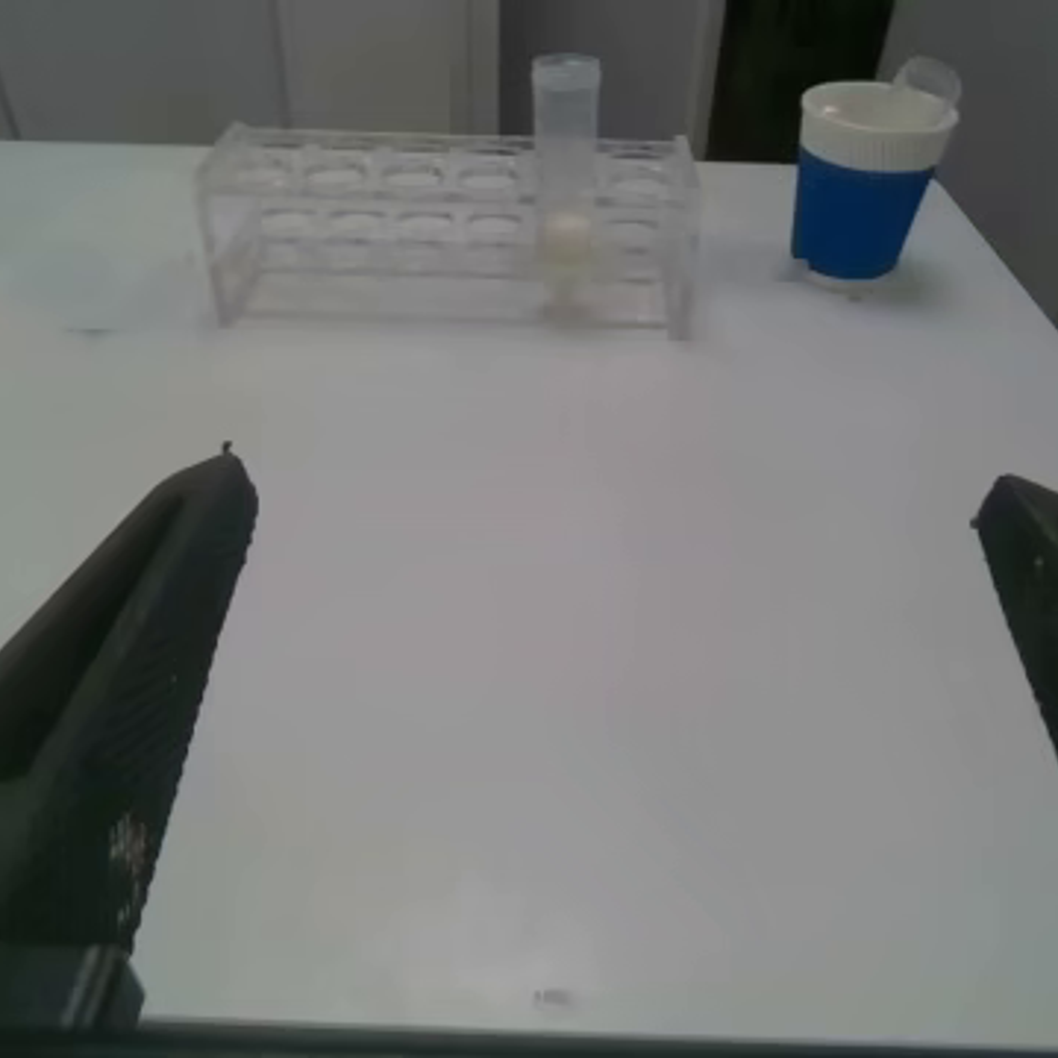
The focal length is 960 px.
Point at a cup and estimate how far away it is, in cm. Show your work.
Pixel: (880, 121)
Endpoints: (866, 280), (882, 84)
Span in pixels = √((882 − 866)² + (280 − 84)²) = 197 px
True span ≈ 10.3 cm
Distance from the camera = focal length × true span ÷ span in pixels = 960 × 10.3 ÷ 197 = 50.2 cm
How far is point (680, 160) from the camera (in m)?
0.485
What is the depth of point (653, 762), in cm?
29.0
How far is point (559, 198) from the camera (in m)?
0.462
